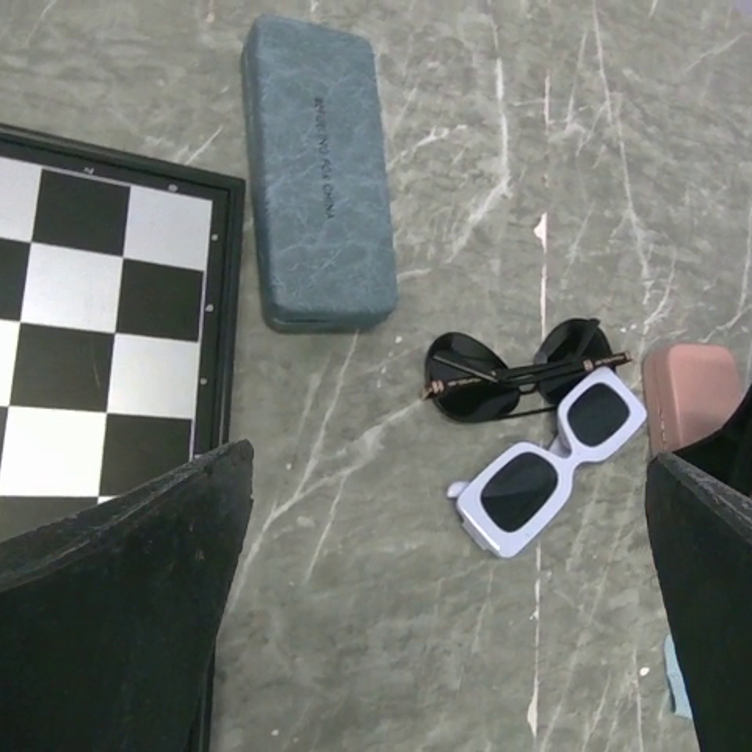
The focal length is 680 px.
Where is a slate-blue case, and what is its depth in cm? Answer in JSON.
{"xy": [315, 169], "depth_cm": 34.4}
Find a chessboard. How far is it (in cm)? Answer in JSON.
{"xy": [0, 298], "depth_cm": 27.7}
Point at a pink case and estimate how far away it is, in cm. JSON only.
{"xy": [691, 394], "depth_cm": 46.1}
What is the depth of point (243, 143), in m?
0.364
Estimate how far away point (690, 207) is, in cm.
53.9
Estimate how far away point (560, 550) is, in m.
0.418
